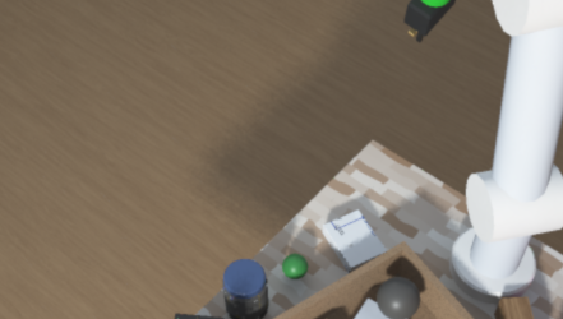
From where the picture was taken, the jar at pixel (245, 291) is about 1.19 m away.
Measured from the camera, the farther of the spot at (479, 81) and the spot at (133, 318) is the spot at (479, 81).
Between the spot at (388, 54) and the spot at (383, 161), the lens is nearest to the spot at (383, 161).
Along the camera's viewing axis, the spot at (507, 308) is 1.22 m out.
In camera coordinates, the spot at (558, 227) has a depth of 1.16 m.
